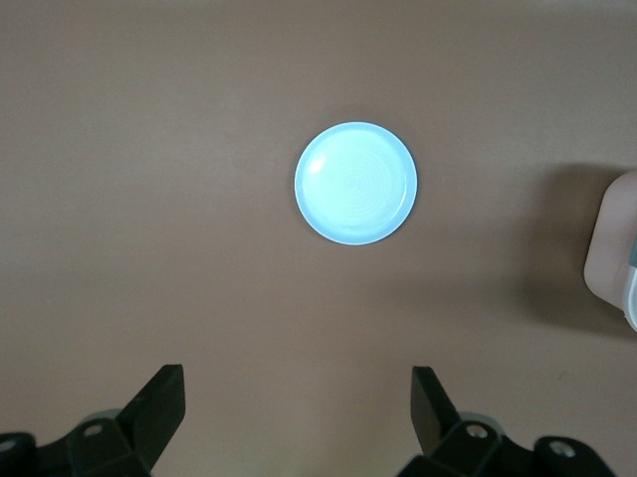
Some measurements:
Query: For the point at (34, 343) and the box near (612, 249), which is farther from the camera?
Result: point at (34, 343)
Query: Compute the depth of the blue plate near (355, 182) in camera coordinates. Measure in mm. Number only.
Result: 599
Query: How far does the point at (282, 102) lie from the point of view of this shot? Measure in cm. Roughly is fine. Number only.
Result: 60
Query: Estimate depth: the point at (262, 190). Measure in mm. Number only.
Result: 618
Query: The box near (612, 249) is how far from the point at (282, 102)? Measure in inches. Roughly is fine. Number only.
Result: 20
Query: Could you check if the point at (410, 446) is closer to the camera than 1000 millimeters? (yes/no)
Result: yes
